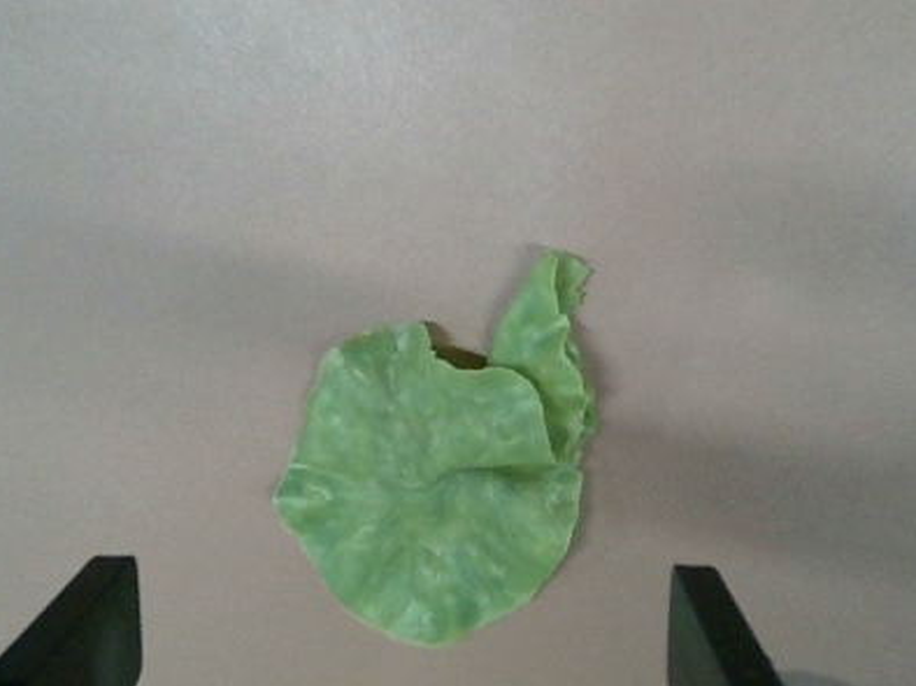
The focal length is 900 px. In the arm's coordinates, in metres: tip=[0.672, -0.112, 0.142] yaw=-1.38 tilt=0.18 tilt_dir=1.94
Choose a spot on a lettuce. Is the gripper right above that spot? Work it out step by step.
Lettuce: at (447, 477)
Going straight down, the gripper lands at: (503, 412)
Gap right in the picture ≈ -0.022 m
Gap up in the picture ≈ -0.027 m
Picture right, in the arm's axes = (cos(yaw), sin(yaw)) = (cos(-1.38), sin(-1.38)) = (0.190, -0.982)
Picture up, in the arm's axes = (-sin(yaw), cos(yaw)) = (0.982, 0.190)
Move = gap right × picture right + gap up × picture up = -0.022 × (0.190, -0.982) + (-0.027) × (0.982, 0.190) = (-0.031, 0.016) m
New position = tip + move = (0.672, -0.112) + (-0.031, 0.016) = (0.641, -0.096) m
Length of the move = √((-0.031)² + 0.016²) = 0.035 m
Lined up (within 0.02 m)? 0.035 ≥ 0.02, so no
